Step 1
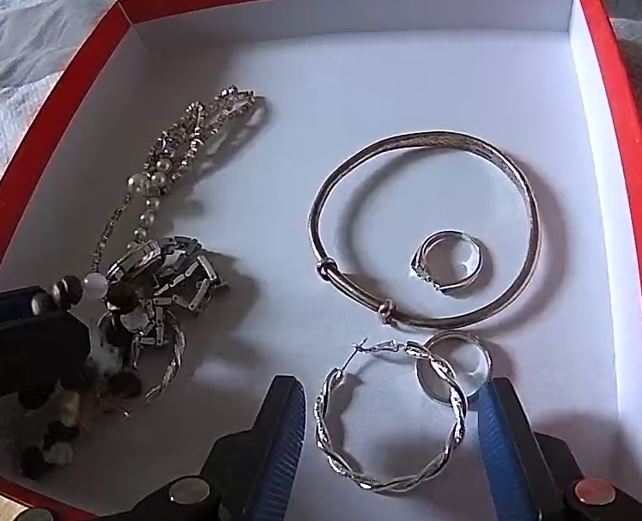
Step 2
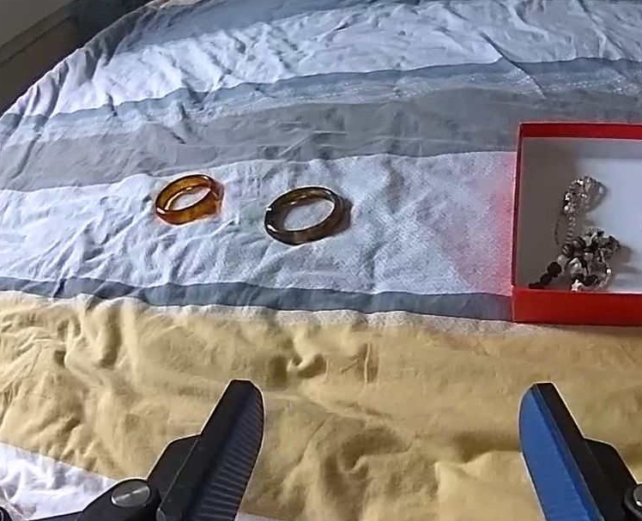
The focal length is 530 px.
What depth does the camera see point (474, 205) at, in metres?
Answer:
Its depth is about 0.449 m.
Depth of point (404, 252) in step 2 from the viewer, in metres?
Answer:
Roughly 0.433 m from the viewpoint.
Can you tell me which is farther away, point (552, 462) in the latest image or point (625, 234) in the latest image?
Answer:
Looks like point (625, 234) in the latest image.
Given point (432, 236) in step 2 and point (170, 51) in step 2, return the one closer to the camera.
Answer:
Point (432, 236) in step 2, it seems.
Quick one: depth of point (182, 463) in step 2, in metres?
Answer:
Estimated at 0.087 m.
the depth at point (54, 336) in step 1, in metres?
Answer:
The camera is 0.130 m from point (54, 336) in step 1.
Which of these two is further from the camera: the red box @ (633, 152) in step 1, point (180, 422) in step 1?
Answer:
The farther one is point (180, 422) in step 1.
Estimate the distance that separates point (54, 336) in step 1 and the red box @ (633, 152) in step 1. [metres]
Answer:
Close to 0.161 m.
